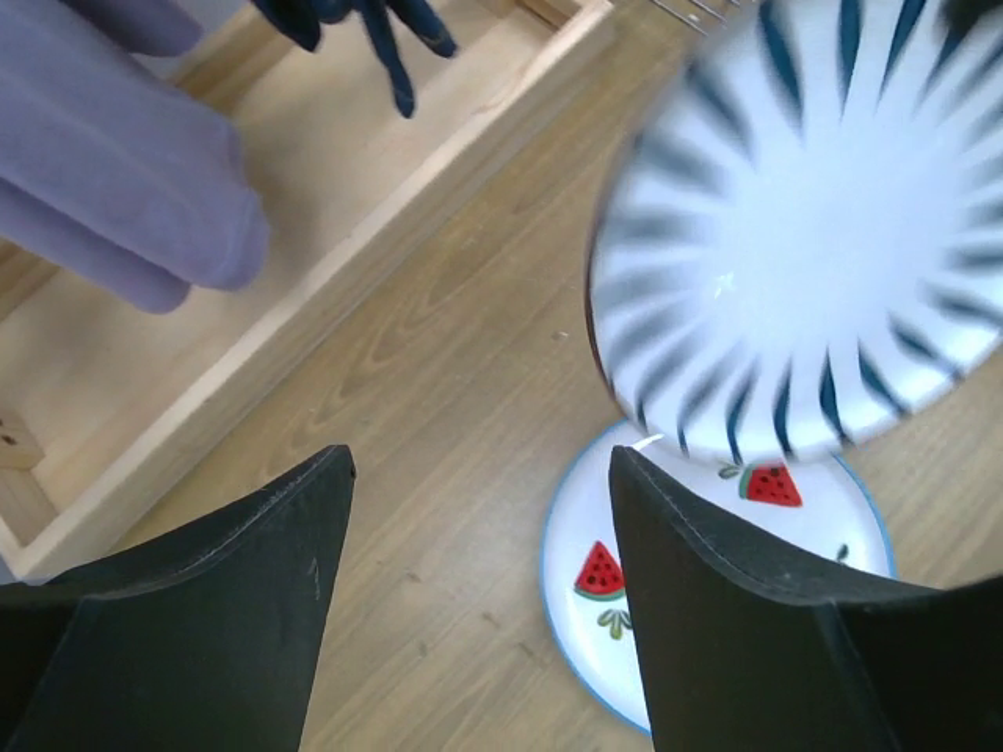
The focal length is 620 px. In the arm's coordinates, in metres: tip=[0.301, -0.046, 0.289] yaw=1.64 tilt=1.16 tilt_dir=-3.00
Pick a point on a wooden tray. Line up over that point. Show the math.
Wooden tray: pixel (123, 395)
Spot straight below the gripper: (565, 522)
Error right in the image ≈ -0.345 m
Error up in the image ≈ 0.101 m
Image right, in the arm's axes = (cos(yaw), sin(yaw)) = (cos(1.64), sin(1.64)) = (-0.069, 0.998)
Image up, in the arm's axes = (-sin(yaw), cos(yaw)) = (-0.998, -0.069)
Move = error right · image right + error up · image up = -0.345 · (-0.069, 0.998) + 0.101 · (-0.998, -0.069) = (-0.077, -0.351) m
Goal = tip + move = (0.301, -0.046) + (-0.077, -0.351) = (0.224, -0.397) m
Distance to move = √((-0.077)² + (-0.351)²) = 0.359 m
Lined up before the move (within 0.02 m)? 0.359 ≥ 0.02, so no
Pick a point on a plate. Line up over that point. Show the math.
Plate: pixel (795, 265)
Spot straight below the gripper: (565, 522)
Error right in the image ≈ 0.107 m
Error up in the image ≈ 0.088 m
Image right, in the arm's axes = (cos(yaw), sin(yaw)) = (cos(1.64), sin(1.64)) = (-0.069, 0.998)
Image up, in the arm's axes = (-sin(yaw), cos(yaw)) = (-0.998, -0.069)
Move = error right · image right + error up · image up = 0.107 · (-0.069, 0.998) + 0.088 · (-0.998, -0.069) = (-0.095, 0.101) m
Goal = tip + move = (0.301, -0.046) + (-0.095, 0.101) = (0.206, 0.055) m
Distance to move = √((-0.095)² + 0.101²) = 0.139 m
Lined up before the move (within 0.02 m)? 0.139 ≥ 0.02, so no
